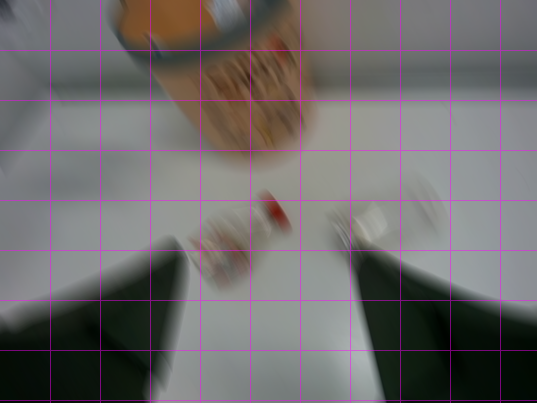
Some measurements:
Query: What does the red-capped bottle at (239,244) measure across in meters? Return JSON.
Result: {"value_m": 0.065}
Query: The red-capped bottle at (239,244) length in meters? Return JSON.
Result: {"value_m": 0.145}
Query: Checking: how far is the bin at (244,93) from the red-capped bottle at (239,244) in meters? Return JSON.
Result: {"value_m": 0.203}
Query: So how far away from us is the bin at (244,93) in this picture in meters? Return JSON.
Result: {"value_m": 0.423}
